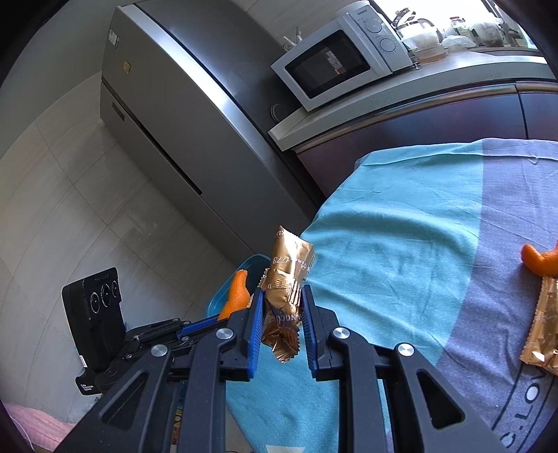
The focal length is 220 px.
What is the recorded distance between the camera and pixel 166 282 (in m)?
1.28

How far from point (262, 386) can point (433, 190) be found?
0.932ft

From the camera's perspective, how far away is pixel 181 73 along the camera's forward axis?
468 mm

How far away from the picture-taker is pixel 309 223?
0.77 m

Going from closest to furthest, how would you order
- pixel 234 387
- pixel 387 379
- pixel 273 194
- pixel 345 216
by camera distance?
1. pixel 387 379
2. pixel 234 387
3. pixel 345 216
4. pixel 273 194

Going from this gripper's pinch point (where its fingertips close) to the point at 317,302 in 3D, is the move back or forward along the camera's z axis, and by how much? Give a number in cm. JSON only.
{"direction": "forward", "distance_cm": 8.1}

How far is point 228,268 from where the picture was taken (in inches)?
62.57

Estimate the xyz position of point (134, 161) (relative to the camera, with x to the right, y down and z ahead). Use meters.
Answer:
(-0.979, -0.534, 1.110)

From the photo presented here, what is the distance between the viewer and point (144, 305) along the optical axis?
3.791 feet

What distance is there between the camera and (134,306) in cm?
110.6

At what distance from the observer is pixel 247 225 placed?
1022 mm

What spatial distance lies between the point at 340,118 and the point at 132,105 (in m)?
0.94

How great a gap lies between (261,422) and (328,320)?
145 mm

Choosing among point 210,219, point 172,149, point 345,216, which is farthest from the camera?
point 210,219

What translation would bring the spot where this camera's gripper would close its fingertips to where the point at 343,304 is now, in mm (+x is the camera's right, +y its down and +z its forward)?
(58, 23, 58)

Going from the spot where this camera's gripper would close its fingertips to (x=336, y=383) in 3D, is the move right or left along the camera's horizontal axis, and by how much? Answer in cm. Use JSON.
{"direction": "right", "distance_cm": 4.2}

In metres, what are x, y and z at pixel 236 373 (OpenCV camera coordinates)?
(-0.016, 0.046, 0.063)

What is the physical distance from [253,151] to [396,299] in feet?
1.98

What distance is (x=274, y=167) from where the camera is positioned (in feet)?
2.21

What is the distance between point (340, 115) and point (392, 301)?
510mm

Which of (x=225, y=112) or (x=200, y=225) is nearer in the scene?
(x=225, y=112)

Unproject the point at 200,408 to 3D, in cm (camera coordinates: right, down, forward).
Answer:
(-2.2, 4.5, 4.1)

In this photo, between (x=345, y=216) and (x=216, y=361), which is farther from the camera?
(x=345, y=216)

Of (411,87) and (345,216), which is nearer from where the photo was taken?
(345,216)

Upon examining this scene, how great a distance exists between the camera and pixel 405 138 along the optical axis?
43.3 cm

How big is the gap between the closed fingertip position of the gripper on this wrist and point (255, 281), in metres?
0.39

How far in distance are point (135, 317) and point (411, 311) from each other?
1.50m
